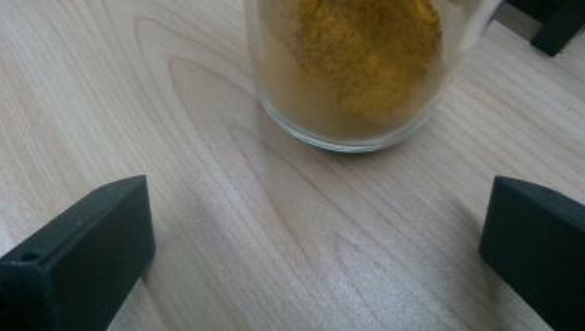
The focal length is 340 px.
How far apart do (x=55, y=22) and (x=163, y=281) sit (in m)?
0.134

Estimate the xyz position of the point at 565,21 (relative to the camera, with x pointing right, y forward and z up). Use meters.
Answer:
(0.118, 0.149, 0.062)

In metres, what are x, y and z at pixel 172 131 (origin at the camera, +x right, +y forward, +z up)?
(-0.047, 0.133, 0.013)

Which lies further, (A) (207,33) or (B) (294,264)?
(A) (207,33)

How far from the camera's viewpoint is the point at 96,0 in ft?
0.530

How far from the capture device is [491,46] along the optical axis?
16.1 cm

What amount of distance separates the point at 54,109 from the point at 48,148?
0.019 metres

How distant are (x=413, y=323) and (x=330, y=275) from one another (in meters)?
0.029

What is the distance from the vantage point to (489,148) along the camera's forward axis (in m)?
0.137

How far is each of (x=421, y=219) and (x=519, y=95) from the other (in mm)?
78

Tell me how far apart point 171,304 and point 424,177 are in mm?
98

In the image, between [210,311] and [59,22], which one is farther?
[59,22]

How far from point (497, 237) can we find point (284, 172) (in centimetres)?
7.1

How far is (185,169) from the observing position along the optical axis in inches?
4.95

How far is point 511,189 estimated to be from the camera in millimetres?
80

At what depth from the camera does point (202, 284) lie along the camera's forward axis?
0.108 m

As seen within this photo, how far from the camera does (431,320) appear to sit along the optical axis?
4.18 inches

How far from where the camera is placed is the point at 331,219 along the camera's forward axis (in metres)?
0.121

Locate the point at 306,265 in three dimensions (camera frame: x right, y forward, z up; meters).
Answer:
(0.005, 0.113, -0.033)

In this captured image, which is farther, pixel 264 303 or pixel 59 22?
pixel 59 22

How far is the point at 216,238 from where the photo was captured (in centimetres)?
11.5
